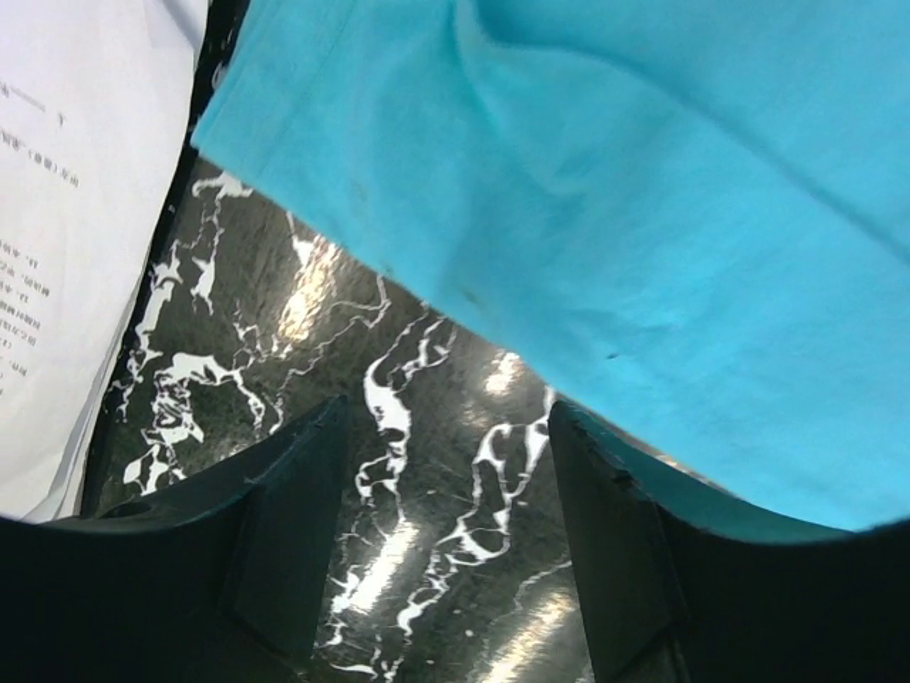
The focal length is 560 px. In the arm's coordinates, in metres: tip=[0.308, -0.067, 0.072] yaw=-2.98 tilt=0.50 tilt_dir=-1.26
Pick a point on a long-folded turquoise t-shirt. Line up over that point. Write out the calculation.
Long-folded turquoise t-shirt: at (651, 192)
Going straight down, the gripper lands at: (466, 333)
Offset right in the picture ≈ 0.060 m
Offset up in the picture ≈ 0.053 m
Picture right, in the arm's axes = (cos(yaw), sin(yaw)) = (cos(-2.98), sin(-2.98)) = (-0.987, -0.161)
Picture up, in the arm's axes = (-sin(yaw), cos(yaw)) = (0.161, -0.987)
Move = offset right × picture right + offset up × picture up = 0.060 × (-0.987, -0.161) + 0.053 × (0.161, -0.987) = (-0.051, -0.062) m
Goal = tip + move = (0.308, -0.067) + (-0.051, -0.062) = (0.257, -0.129) m
Distance to move = √((-0.051)² + (-0.062)²) = 0.080 m
Lined up before the move (within 0.02 m)? 0.080 ≥ 0.02, so no
